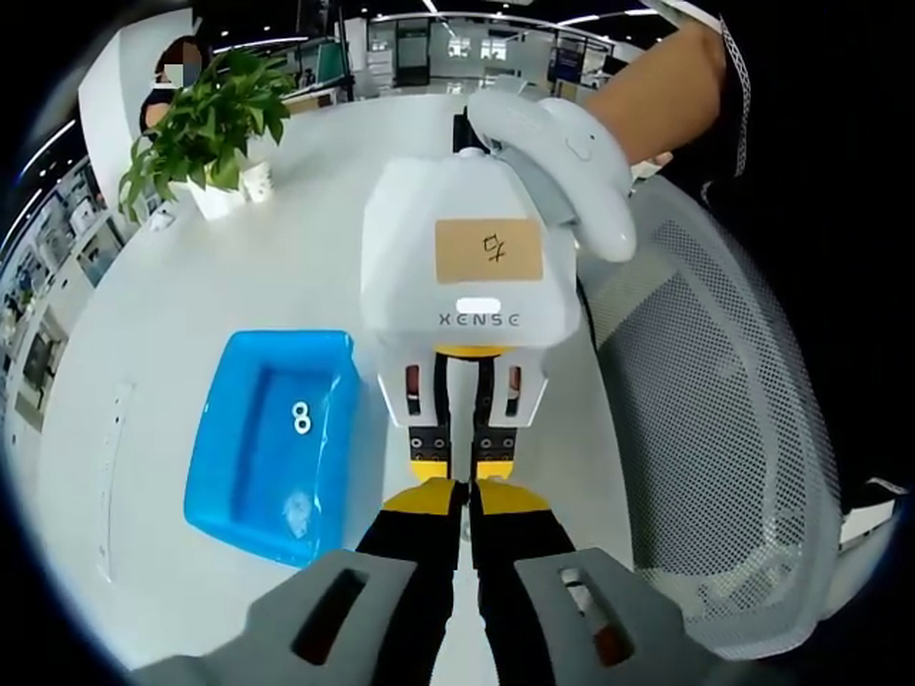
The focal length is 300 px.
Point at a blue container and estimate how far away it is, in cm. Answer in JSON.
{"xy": [265, 492], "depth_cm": 18.0}
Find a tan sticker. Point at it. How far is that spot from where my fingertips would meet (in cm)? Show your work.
Where the fingertips would meet: at (471, 485), depth ~ 11.6 cm
Tan sticker: at (475, 249), depth ~ 6.9 cm
Forward = object depth - fingertip depth = 6.9 - 11.6 = -4.7 cm
Right of the fingertips ~ -0.1 cm
Down from the fingertips ~ -8.1 cm
Distance = sqrt(forward**2 + right**2 + down**2) = sqrt((-4.7)**2 + (-0.1)**2 + (-8.1)**2) = 9.4 cm
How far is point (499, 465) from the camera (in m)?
0.16
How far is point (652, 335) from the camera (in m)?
0.26
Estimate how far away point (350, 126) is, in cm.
75.2
